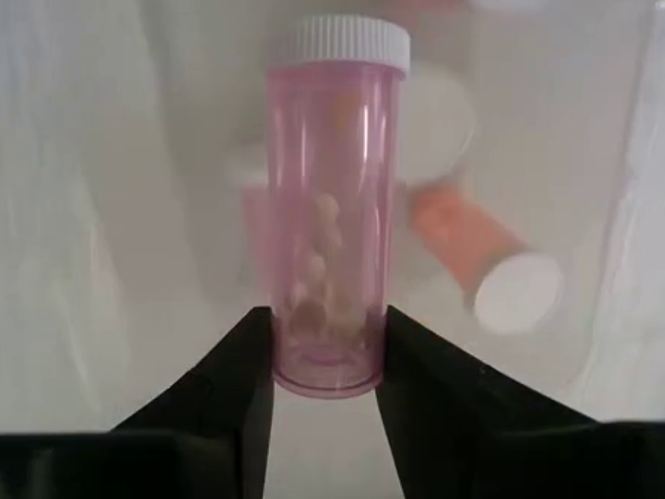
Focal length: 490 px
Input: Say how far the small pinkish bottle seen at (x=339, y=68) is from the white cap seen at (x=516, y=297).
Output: 9.0 centimetres
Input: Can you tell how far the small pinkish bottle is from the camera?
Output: 8.0 centimetres
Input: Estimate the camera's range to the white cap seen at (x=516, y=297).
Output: 13.6 centimetres
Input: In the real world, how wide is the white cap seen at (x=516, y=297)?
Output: 2.7 centimetres
